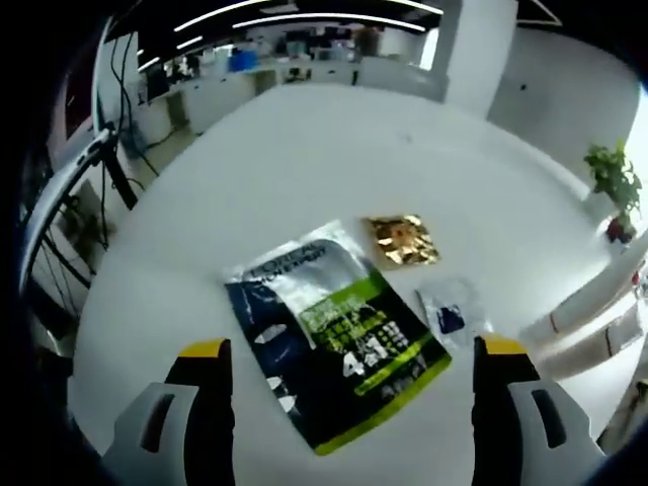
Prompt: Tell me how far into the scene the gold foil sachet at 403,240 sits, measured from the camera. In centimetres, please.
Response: Approx. 20.2 cm

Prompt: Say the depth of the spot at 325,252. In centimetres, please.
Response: Approx. 18.5 cm

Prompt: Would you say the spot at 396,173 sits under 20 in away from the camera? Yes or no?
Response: Yes

